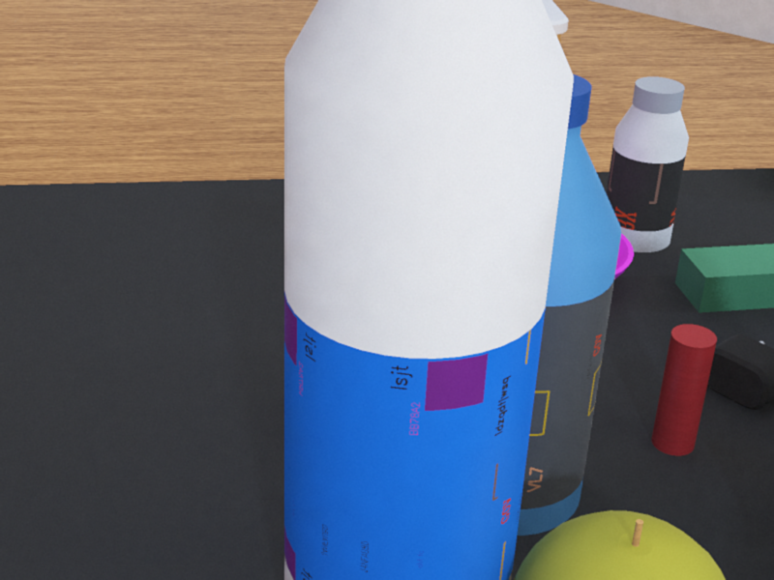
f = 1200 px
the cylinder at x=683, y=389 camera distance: 57 centimetres.
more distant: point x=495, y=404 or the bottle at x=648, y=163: The bottle at x=648, y=163.
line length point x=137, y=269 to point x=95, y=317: 6 centimetres.
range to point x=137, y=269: 72 centimetres.
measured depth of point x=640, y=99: 74 centimetres.
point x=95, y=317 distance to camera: 67 centimetres.
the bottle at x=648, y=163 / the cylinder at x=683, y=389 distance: 22 centimetres.
